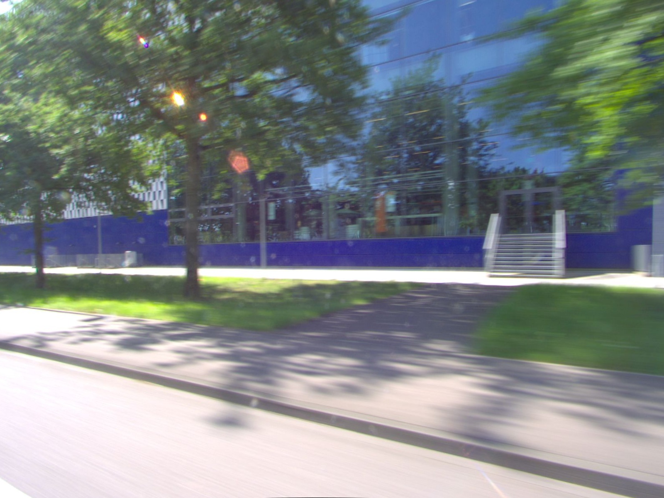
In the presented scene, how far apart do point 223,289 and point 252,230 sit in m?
31.2

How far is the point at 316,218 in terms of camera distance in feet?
145

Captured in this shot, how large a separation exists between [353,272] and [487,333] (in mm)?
17249

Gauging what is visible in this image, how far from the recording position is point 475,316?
8.62 m

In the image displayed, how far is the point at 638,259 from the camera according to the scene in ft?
60.7

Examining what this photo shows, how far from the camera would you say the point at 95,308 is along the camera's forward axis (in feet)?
33.2

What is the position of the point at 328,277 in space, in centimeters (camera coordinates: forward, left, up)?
(2005, 20, -135)

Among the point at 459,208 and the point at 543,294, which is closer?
the point at 543,294

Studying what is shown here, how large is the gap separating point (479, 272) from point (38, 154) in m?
20.2

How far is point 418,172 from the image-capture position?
37185mm

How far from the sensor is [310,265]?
27.7 m

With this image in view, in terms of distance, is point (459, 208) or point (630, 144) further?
point (459, 208)

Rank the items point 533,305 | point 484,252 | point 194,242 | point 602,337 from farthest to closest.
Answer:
point 484,252
point 194,242
point 533,305
point 602,337

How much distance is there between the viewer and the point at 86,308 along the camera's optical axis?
9.98 metres

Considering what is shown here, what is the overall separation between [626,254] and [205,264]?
27157mm

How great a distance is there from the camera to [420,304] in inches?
407

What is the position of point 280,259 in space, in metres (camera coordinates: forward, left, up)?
(28.90, 3.67, -0.72)

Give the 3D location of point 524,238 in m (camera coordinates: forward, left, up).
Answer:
(20.05, -9.25, 0.50)

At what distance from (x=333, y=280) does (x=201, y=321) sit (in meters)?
10.1

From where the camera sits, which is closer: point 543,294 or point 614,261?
point 543,294

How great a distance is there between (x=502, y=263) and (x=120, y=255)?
111ft

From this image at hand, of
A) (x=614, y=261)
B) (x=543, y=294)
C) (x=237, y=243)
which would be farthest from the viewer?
(x=237, y=243)

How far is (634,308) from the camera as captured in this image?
9.05 m
